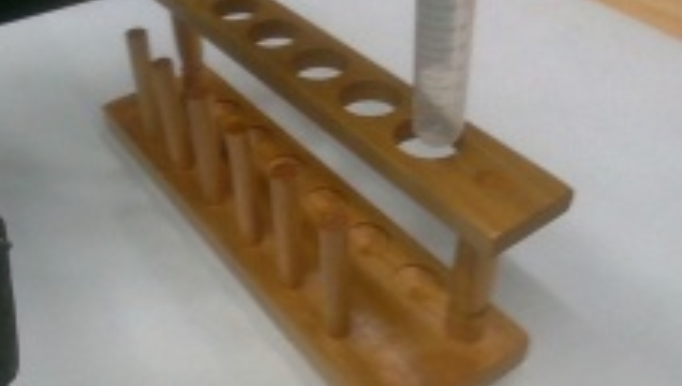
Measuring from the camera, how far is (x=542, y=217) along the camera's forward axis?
211mm

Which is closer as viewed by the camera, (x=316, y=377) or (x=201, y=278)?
(x=316, y=377)

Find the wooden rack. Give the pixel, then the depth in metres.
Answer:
(332, 239), 0.227 metres

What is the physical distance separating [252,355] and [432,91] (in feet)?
0.413

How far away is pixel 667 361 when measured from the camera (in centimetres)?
27.2

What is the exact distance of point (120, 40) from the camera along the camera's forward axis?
1.502ft

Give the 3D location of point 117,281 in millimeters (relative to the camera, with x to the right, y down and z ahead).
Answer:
(-98, 39, 298)

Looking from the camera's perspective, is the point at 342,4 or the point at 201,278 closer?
the point at 201,278

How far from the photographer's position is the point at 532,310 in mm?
290

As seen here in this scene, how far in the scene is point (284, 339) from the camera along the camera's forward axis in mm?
277

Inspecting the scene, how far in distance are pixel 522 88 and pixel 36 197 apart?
0.273 metres

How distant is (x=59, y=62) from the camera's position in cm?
43.7

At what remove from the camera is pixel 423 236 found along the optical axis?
322 mm

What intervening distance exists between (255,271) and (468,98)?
18.2 cm

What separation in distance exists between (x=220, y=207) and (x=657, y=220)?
199mm

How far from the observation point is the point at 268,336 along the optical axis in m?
0.277

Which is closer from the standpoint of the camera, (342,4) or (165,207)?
(165,207)

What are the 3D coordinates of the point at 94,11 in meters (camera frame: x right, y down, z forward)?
(-0.177, -0.130, 0.490)
